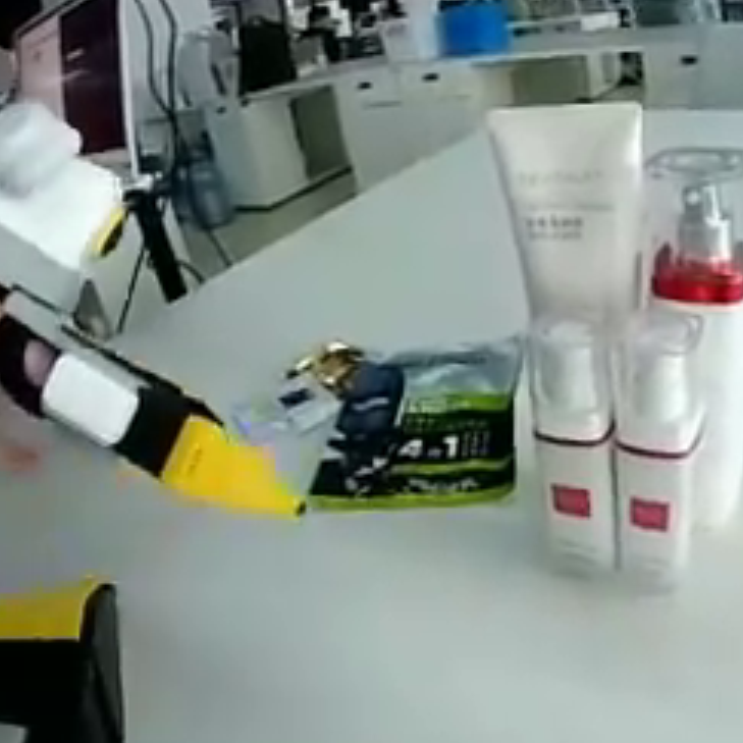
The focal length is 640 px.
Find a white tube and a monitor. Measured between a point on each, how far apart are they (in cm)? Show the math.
White tube: at (570, 160), depth ≈ 23.2 cm
Monitor: at (74, 68), depth ≈ 63.1 cm
Gap across the image ≈ 55.2 cm
Depth gap = 63.1 - 23.2 = 39.9 cm
Distance = √(gap across the image² + depth gap²) = √(55.2² + 39.9²) = 68.1 cm
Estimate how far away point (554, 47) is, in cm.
261.0
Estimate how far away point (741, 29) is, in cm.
113.2
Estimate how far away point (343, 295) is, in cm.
58.3
